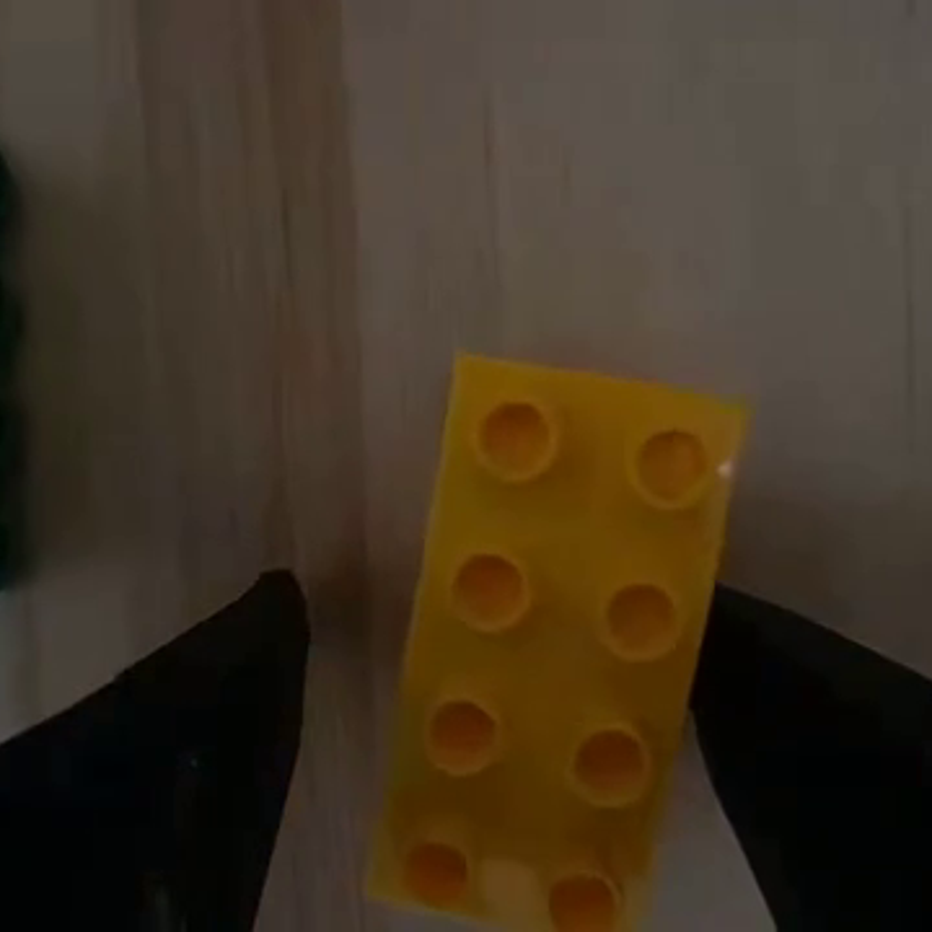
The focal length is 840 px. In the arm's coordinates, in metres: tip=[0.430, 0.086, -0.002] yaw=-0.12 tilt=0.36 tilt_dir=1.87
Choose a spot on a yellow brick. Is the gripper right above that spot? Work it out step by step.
Yellow brick: pixel (568, 635)
Where the gripper would land: (507, 618)
Gap right in the image ≈ 0.008 m
Gap up in the image ≈ 0.003 m
Image right, in the arm's axes = (cos(yaw), sin(yaw)) = (cos(-0.12), sin(-0.12)) = (0.993, -0.120)
Image up, in the arm's axes = (-sin(yaw), cos(yaw)) = (0.120, 0.993)
Move = gap right × image right + gap up × image up = 0.008 × (0.993, -0.120) + 0.003 × (0.120, 0.993) = (0.008, 0.002) m
Goal = tip + move = (0.430, 0.086) + (0.008, 0.002) = (0.438, 0.088) m
Distance to move = √(0.008² + 0.002²) = 0.008 m
Lined up (within 0.02 m)? 0.008 < 0.02, so yes
